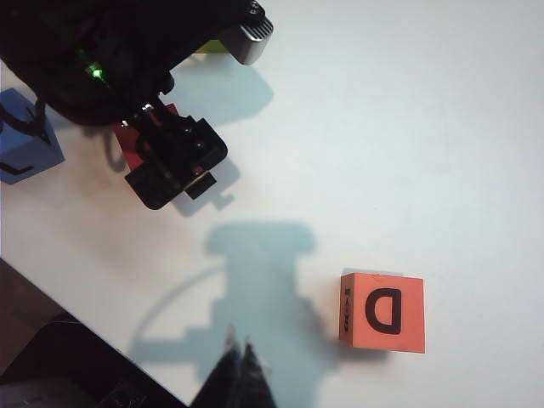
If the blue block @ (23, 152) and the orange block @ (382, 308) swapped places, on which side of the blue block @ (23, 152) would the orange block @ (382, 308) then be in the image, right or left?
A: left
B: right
A: left
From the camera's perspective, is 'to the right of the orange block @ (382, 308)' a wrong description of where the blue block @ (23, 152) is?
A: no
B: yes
B: yes
